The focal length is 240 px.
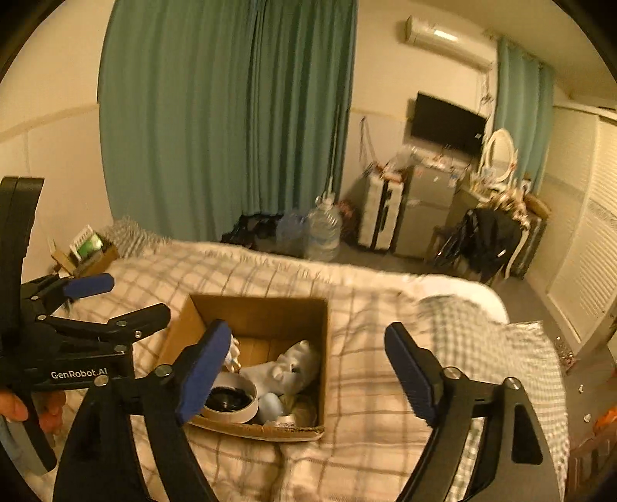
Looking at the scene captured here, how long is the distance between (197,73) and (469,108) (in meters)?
2.25

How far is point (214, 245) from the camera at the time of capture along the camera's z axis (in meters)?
0.76

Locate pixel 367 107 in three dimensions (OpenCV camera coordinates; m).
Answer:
(0.520, -1.328, 1.745)

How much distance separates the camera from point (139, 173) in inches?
34.38

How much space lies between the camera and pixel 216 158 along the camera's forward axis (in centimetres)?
156.4

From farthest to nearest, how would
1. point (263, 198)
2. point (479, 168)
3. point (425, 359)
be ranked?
point (263, 198)
point (479, 168)
point (425, 359)

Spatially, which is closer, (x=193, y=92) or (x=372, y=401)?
(x=372, y=401)

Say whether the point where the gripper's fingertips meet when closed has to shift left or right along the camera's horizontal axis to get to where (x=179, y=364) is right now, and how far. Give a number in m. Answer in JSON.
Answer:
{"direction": "left", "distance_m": 0.053}

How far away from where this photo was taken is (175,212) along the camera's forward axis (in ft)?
4.08

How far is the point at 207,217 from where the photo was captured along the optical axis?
165.7 cm

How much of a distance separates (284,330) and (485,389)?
0.34m

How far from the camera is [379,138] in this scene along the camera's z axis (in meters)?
1.86

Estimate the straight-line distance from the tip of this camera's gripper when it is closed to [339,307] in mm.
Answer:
332

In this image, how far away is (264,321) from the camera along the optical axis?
14.50 inches

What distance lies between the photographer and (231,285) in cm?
47.9

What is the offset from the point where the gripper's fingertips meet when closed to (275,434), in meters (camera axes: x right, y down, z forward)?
(-0.037, 0.157, 0.079)

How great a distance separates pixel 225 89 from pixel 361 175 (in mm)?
1409

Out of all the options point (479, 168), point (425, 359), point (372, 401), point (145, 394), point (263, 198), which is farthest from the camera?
point (263, 198)

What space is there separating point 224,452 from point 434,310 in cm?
41.5

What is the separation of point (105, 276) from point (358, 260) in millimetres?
1800

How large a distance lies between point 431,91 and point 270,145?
1.61 metres

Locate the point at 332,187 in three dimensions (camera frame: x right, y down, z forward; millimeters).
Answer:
(226, -681, 2207)

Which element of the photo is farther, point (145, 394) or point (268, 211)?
point (268, 211)

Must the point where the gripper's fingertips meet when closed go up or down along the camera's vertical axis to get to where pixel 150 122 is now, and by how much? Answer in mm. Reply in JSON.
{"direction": "up", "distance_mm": 714}

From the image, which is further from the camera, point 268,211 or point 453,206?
point 268,211

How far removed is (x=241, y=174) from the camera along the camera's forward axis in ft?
6.92

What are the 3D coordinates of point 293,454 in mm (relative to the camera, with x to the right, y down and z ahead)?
(-19, 244, 222)
